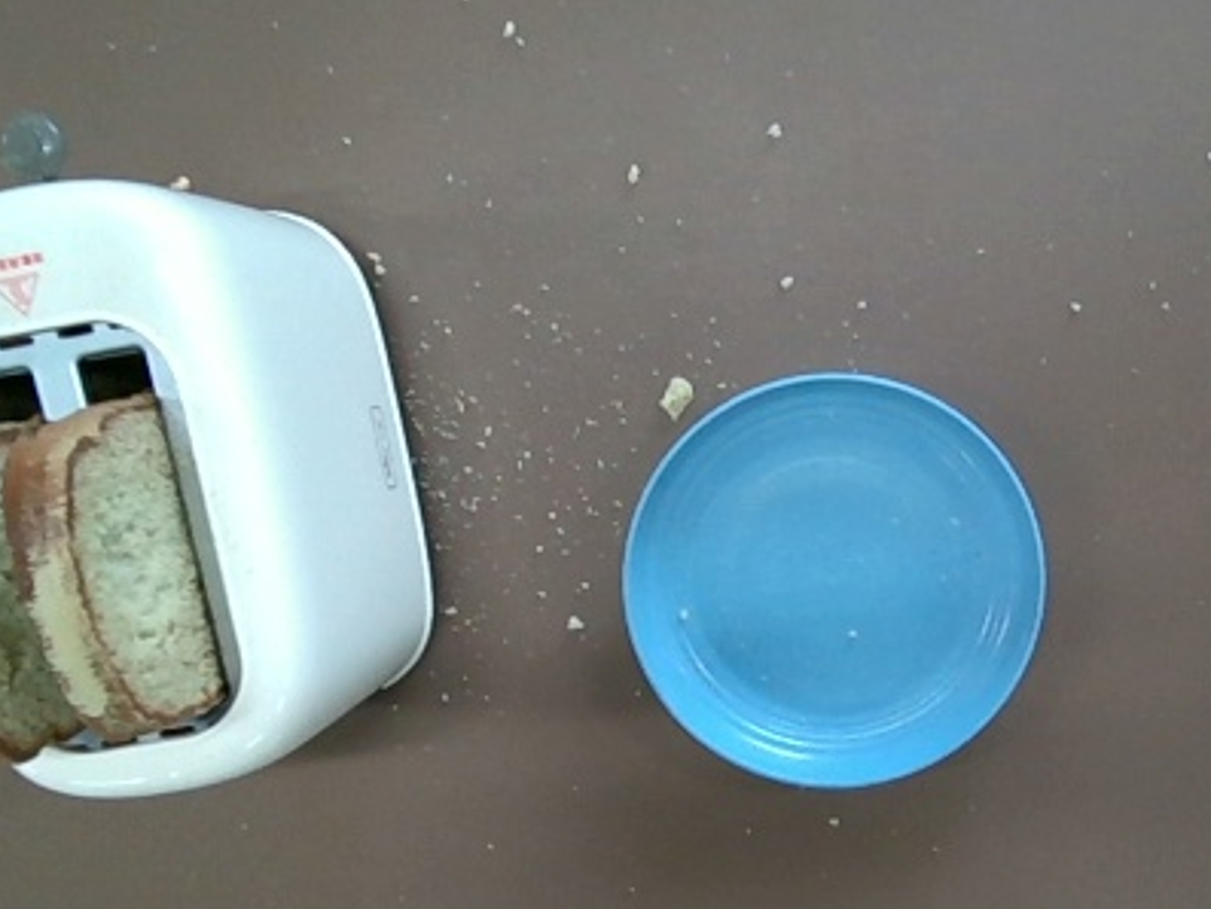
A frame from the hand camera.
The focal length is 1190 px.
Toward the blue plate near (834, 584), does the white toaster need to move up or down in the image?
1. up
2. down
2.
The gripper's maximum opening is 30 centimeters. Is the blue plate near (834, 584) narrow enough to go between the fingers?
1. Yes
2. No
1.
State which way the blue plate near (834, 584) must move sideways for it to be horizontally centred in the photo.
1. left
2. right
1.
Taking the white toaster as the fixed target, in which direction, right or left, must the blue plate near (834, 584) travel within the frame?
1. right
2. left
2.
